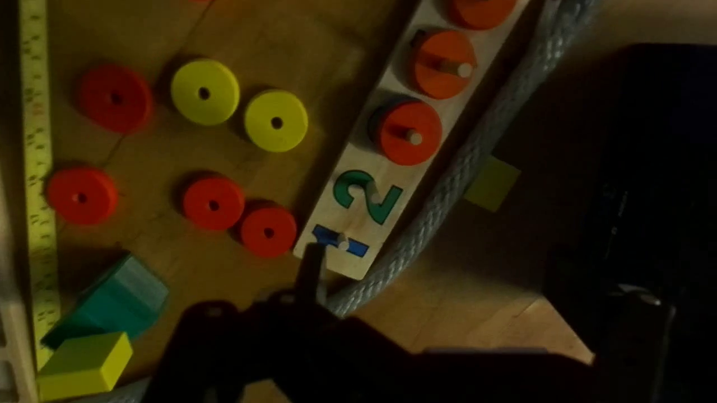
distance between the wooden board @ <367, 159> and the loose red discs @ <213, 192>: 97 millimeters
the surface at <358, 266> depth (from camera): 281 millimeters
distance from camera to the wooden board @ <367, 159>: 254 millimeters
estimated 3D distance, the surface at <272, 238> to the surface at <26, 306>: 176 millimeters
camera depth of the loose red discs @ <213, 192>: 254 millimeters
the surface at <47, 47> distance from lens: 220 millimeters
